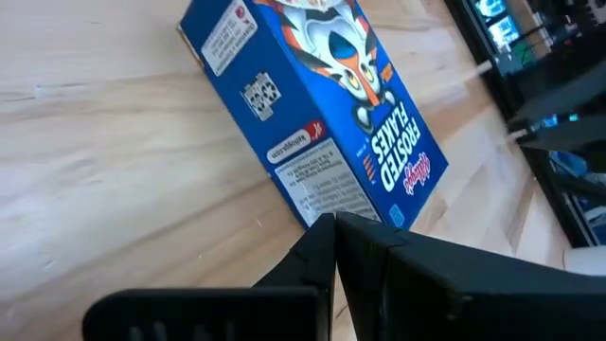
Q: Check whether the distance from the camera to point (406, 262) exceeds 70 millimetres. Return a boolean.
A: false
Q: what is distance of point (363, 291) to the camera
A: 71 millimetres
Q: Any idea how far point (315, 235) is from point (457, 251)?
A: 34 millimetres
Q: What's the camera's distance to point (156, 324)?
A: 37 millimetres
